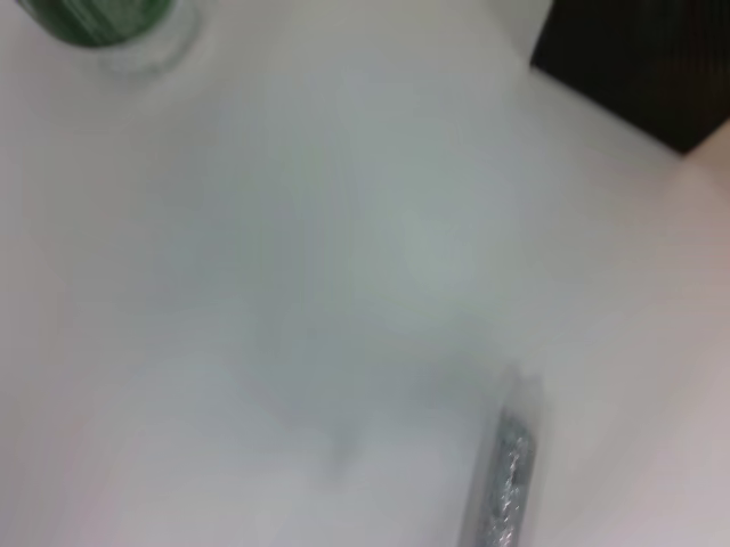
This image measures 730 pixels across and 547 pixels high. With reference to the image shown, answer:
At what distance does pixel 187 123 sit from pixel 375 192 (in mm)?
81

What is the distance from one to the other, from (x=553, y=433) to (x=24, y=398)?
0.198 m

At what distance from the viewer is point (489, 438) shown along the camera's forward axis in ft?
0.825

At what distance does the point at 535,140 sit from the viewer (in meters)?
0.270

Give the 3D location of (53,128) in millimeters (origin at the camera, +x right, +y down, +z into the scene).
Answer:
(-130, -60, 283)

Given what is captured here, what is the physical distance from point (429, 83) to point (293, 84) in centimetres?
5.5

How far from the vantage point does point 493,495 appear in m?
0.248

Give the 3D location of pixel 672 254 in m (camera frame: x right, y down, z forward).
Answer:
(0.111, -0.008, 0.259)

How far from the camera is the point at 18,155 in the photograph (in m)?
0.282

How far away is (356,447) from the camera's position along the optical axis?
0.834 feet

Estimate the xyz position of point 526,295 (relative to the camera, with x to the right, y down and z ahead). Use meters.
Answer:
(0.058, 0.008, 0.259)

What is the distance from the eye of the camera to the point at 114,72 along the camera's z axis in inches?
11.22

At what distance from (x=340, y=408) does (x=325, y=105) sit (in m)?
0.120

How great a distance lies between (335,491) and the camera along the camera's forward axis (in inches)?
9.92

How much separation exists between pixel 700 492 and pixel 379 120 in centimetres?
18.1

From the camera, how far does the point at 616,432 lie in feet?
0.818

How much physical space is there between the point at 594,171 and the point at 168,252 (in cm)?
16.8

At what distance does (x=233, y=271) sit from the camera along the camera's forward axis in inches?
10.55
